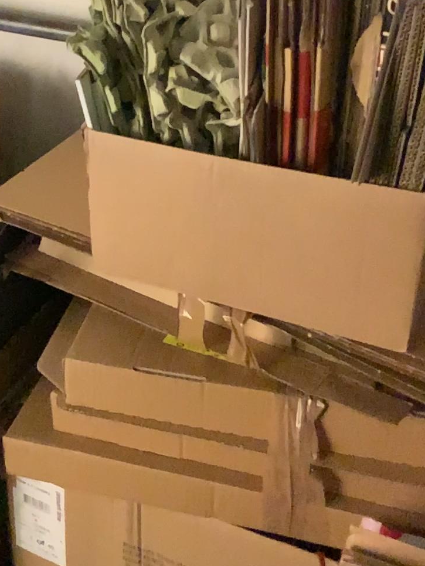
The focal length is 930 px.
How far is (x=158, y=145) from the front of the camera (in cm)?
103

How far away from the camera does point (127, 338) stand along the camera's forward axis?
3.85 ft

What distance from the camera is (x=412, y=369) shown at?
3.45 ft

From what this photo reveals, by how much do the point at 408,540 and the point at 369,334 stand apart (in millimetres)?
245

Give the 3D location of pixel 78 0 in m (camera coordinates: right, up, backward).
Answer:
(-0.22, 0.47, -1.50)

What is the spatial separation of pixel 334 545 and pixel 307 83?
1.85 ft

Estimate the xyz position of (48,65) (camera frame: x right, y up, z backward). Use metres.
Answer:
(-0.29, 0.38, -1.60)

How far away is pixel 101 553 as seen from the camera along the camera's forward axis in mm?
1417

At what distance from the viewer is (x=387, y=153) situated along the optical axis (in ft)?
3.02

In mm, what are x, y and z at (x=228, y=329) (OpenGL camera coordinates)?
(19, -56, -1149)

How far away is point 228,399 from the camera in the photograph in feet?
3.64

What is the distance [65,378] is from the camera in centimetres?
117

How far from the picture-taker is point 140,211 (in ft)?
3.47

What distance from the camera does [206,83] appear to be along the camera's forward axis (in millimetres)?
1004
